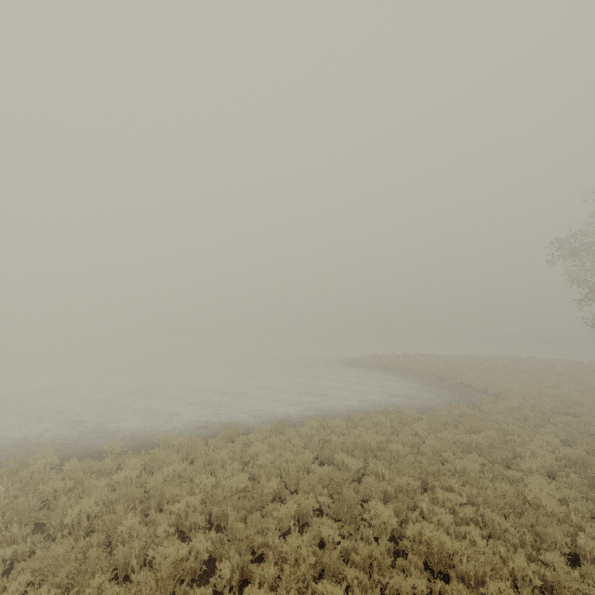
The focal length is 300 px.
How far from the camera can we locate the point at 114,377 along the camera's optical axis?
69.7 ft

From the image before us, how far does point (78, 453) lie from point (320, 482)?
7.95 metres

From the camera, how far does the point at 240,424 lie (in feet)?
41.3

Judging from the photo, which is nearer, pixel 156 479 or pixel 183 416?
pixel 156 479

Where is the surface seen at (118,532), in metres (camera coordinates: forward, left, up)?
(5.53, 3.33, -4.36)

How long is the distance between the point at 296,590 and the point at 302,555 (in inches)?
20.1

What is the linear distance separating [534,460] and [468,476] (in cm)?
256

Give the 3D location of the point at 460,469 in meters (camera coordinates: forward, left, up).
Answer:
(8.39, -4.60, -4.86)

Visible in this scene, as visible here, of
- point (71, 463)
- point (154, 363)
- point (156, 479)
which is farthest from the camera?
point (154, 363)

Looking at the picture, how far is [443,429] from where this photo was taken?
11.2 meters

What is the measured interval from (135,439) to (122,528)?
19.4 ft

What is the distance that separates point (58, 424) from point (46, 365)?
686 inches

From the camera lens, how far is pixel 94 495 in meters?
6.39

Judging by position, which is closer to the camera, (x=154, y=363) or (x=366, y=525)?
(x=366, y=525)

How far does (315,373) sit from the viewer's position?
2466 cm

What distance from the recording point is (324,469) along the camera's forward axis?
7.98 m

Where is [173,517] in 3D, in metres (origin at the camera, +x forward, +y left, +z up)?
(6.14, 2.56, -4.54)

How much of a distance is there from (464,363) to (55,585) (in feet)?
101

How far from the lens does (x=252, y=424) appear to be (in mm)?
12609

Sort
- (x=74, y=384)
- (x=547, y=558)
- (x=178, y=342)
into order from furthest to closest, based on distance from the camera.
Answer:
(x=178, y=342)
(x=74, y=384)
(x=547, y=558)
